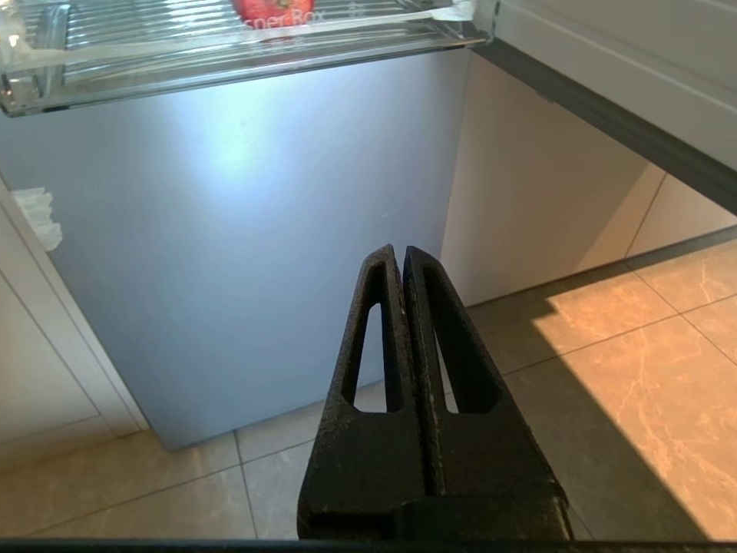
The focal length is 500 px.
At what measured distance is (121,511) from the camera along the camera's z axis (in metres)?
0.962

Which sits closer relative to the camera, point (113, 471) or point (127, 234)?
point (127, 234)

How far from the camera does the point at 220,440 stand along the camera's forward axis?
3.490ft

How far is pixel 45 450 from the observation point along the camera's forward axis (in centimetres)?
100.2

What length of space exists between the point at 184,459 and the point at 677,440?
1060 mm

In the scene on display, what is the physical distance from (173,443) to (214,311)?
0.384m

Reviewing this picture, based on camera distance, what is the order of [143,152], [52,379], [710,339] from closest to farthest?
[143,152] < [52,379] < [710,339]

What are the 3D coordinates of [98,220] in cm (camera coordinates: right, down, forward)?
(-34.6, -7.1, 62.8)

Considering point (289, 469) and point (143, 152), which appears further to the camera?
point (289, 469)

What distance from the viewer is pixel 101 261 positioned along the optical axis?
0.667 metres

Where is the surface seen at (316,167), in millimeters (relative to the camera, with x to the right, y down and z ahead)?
(-75, -153, 703)

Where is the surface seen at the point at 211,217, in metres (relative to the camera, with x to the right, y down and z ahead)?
(-0.220, -0.082, 0.689)

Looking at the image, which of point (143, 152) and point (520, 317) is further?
point (520, 317)

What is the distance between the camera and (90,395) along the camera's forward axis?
0.946 m

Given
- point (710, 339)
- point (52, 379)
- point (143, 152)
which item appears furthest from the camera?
point (710, 339)

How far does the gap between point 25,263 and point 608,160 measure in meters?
1.088

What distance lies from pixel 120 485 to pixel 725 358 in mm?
1431

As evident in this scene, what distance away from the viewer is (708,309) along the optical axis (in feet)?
4.452

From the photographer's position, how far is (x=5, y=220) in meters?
0.666

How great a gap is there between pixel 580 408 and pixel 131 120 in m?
1.061

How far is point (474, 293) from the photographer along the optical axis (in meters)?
1.191

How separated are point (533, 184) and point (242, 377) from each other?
0.690 metres

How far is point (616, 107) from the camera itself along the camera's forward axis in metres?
0.417
